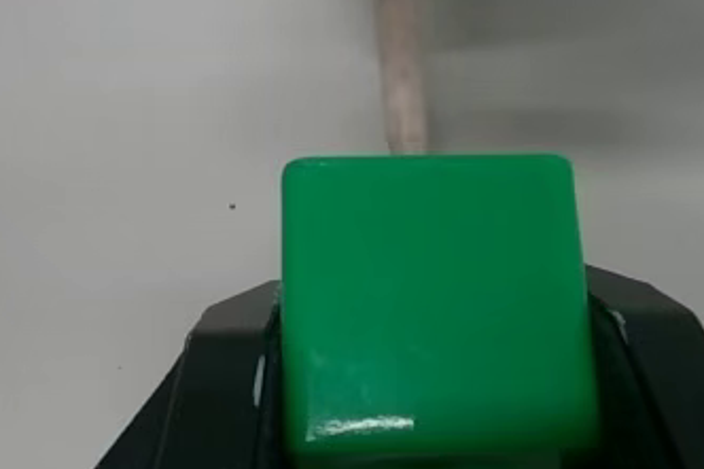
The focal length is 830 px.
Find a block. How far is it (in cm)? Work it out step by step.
Pixel: (433, 281)
Endpoints: (282, 328), (587, 322)
Span in the image = √((587 - 282)² + (328 - 322)²) = 305 px
Physical span ≈ 2.8 cm
Distance = focal length · physical span / span in the image = 830 · 2.8 / 305 = 7.6 cm
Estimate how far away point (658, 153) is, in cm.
11.5
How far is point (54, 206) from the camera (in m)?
0.12
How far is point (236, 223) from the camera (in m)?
0.11
